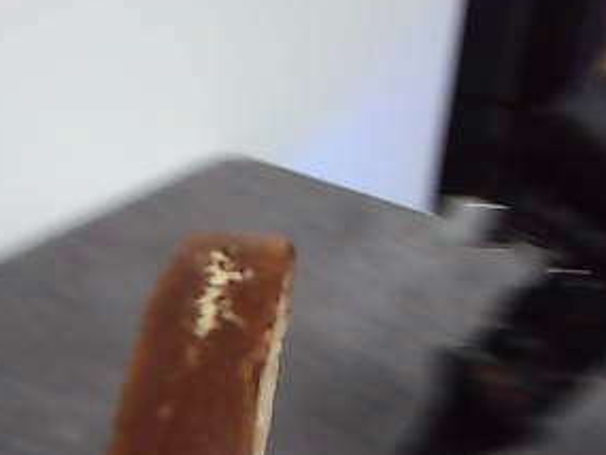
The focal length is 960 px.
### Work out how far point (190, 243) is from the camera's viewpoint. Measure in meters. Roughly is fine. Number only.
0.12

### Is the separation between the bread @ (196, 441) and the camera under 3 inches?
No.

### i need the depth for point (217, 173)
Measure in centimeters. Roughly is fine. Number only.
123

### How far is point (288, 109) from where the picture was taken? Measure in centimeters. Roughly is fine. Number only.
139

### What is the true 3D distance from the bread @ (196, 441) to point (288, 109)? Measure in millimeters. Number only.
1300

